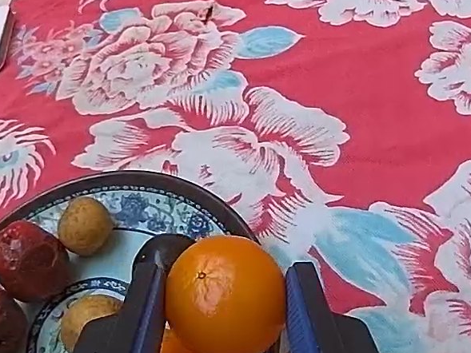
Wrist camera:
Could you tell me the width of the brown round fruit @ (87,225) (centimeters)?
about 2.1 cm
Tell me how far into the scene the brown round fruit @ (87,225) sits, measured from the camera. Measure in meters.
about 0.188 m
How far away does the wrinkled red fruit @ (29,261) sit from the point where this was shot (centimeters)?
about 17.3 cm
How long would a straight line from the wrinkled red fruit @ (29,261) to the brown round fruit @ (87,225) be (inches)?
about 1.1 in
